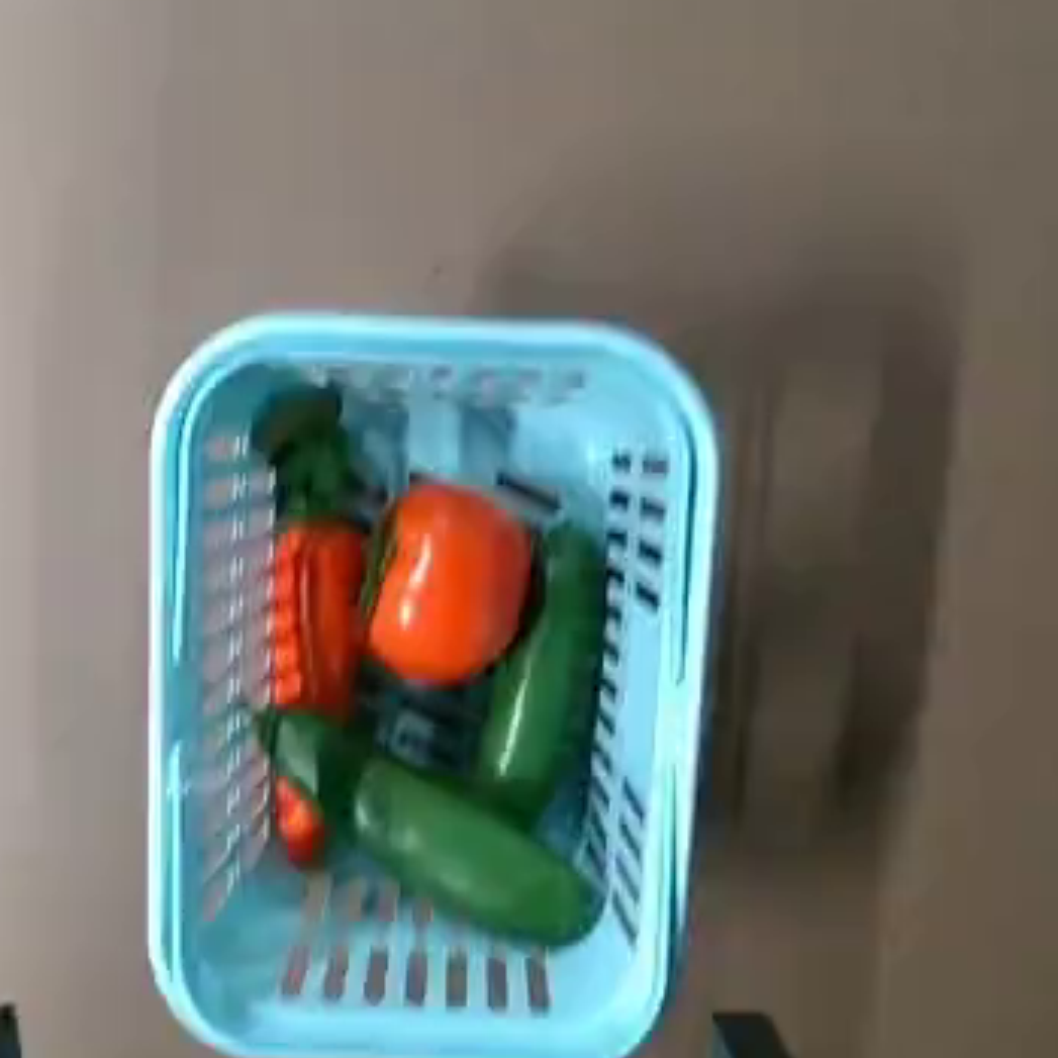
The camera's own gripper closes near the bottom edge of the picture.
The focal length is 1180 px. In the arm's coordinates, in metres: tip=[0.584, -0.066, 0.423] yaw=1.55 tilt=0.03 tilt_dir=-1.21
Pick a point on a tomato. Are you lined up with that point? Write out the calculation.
Tomato: pixel (450, 592)
Where the gripper would land: (442, 638)
Offset right in the image ≈ 0.004 m
Offset up in the image ≈ 0.019 m
Image right, in the arm's axes = (cos(yaw), sin(yaw)) = (cos(1.55), sin(1.55)) = (0.021, 1.000)
Image up, in the arm's axes = (-sin(yaw), cos(yaw)) = (-1.000, 0.021)
Move = offset right · image right + offset up · image up = 0.004 · (0.021, 1.000) + 0.019 · (-1.000, 0.021) = (-0.019, 0.004) m
Goal = tip + move = (0.584, -0.066) + (-0.019, 0.004) = (0.565, -0.062) m
Length of the move = √((-0.019)² + 0.004²) = 0.019 m
Lined up (within 0.02 m)? 0.019 < 0.02, so yes
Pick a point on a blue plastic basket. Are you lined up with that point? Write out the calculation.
Blue plastic basket: pixel (289, 968)
Where the gripper would land: (442, 638)
Offset right in the image ≈ -0.063 m
Offset up in the image ≈ -0.133 m
Image right, in the arm's axes = (cos(yaw), sin(yaw)) = (cos(1.55), sin(1.55)) = (0.021, 1.000)
Image up, in the arm's axes = (-sin(yaw), cos(yaw)) = (-1.000, 0.021)
Move = offset right · image right + offset up · image up = -0.063 · (0.021, 1.000) + (-0.133) · (-1.000, 0.021) = (0.132, -0.066) m
Goal = tip + move = (0.584, -0.066) + (0.132, -0.066) = (0.716, -0.132) m
Length of the move = √(0.132² + (-0.066)²) = 0.148 m
Lined up (within 0.02 m)? 0.148 ≥ 0.02, so no
